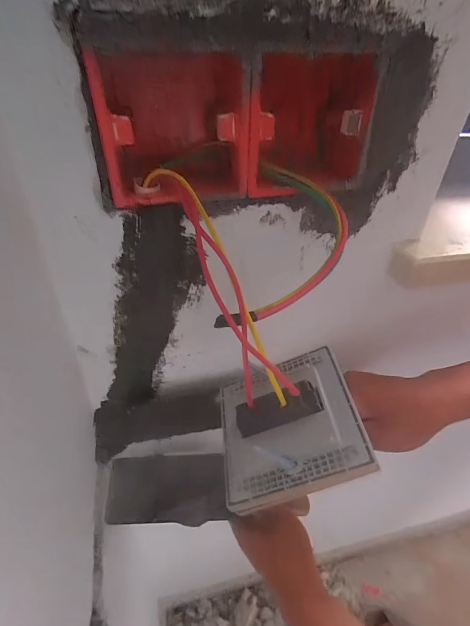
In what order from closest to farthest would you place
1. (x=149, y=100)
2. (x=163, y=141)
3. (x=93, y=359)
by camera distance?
(x=149, y=100), (x=163, y=141), (x=93, y=359)

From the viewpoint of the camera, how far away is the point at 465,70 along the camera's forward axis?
21.5cm

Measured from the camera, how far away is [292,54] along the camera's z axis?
19.2 centimetres

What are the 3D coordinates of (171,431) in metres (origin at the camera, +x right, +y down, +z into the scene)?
(-0.067, 0.126, 0.360)

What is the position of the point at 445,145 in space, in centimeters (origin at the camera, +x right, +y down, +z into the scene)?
(15.3, -12.2, 24.7)

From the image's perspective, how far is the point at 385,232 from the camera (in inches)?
11.12

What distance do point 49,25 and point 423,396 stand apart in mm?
357

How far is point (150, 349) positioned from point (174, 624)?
0.82 meters

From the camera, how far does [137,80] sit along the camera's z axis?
20.5 cm

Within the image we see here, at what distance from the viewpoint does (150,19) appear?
6.59 inches

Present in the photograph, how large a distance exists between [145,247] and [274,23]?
14.8cm

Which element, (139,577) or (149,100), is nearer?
(149,100)

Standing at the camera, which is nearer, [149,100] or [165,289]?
[149,100]

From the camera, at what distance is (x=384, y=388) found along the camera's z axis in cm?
31.2

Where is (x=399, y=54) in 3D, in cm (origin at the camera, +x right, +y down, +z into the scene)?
(9.8, -15.5, 20.4)

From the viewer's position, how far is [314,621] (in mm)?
288

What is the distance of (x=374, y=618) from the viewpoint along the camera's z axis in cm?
78.8

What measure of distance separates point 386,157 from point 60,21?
0.683 ft

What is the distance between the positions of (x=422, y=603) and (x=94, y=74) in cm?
115.9

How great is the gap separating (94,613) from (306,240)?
1.150 ft

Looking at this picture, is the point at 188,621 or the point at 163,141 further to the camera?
the point at 188,621

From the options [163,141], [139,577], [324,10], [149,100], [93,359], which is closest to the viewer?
[324,10]

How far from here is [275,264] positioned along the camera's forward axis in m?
0.28
